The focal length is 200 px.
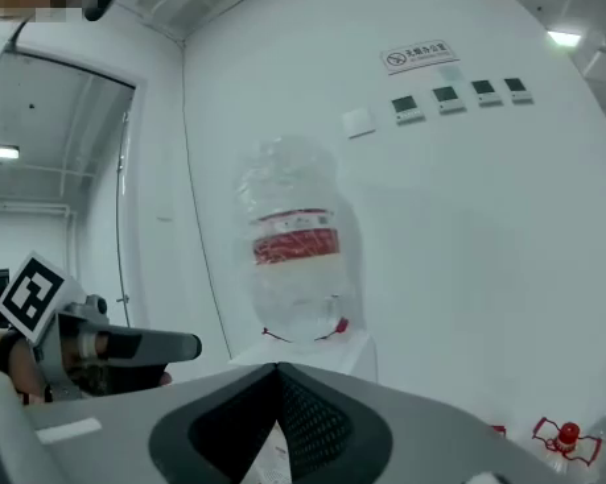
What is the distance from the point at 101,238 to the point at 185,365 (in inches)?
90.84

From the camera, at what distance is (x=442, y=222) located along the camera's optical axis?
0.488 metres

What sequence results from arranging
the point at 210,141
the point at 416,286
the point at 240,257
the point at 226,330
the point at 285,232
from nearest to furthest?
the point at 285,232, the point at 240,257, the point at 416,286, the point at 226,330, the point at 210,141

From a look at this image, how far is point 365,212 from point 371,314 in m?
0.295

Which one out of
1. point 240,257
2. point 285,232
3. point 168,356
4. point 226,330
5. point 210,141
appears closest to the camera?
point 168,356

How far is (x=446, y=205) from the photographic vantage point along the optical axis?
1.592 feet

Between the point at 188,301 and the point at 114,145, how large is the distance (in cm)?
259.5

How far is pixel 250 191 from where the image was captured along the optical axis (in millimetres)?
421

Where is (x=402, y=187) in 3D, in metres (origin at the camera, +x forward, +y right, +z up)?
(0.537, 0.277, 0.154)

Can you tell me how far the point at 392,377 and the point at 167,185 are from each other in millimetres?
1349

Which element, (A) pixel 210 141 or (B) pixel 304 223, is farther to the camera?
(A) pixel 210 141

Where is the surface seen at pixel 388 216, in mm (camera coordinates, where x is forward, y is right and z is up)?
(549, 241, 73)

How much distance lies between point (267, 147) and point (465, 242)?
1.748 ft

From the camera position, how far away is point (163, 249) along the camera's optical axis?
0.875 metres

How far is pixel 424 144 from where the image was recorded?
0.513m

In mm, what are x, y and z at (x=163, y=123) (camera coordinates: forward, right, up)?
(990, -838, 768)

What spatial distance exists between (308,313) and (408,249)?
1.079 feet

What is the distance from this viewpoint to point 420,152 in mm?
518

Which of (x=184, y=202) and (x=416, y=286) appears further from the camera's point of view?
(x=184, y=202)

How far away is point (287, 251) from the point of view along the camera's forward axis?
1.278 feet

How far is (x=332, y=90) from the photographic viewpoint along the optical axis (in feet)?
2.083

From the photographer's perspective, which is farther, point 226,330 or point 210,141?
point 210,141

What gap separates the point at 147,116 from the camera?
0.897 m
